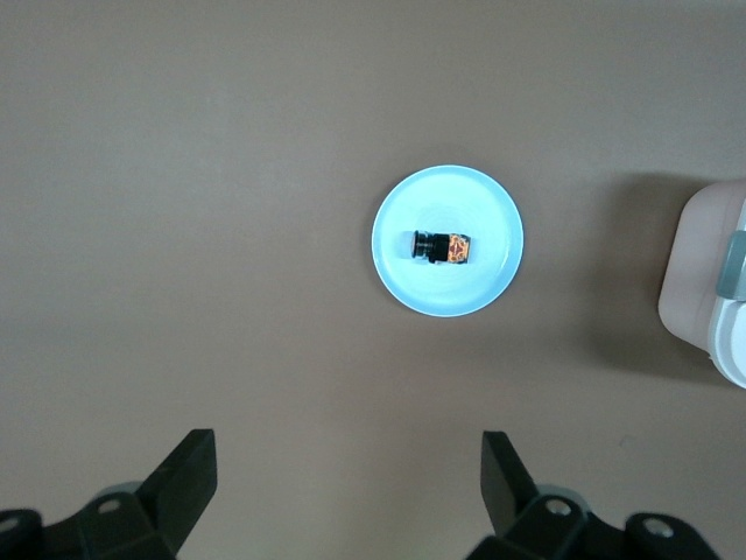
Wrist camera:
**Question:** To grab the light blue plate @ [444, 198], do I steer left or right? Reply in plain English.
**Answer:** The light blue plate @ [444, 198] lies to the gripper's right.

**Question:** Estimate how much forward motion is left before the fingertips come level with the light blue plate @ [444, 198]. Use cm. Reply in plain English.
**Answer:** The remaining forward travel before the fingers are even with the light blue plate @ [444, 198] is 41.3 centimeters.

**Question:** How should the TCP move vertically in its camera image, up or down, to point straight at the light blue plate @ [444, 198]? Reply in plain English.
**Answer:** For the jaws to point directly at the light blue plate @ [444, 198], the camera frame direction is up.

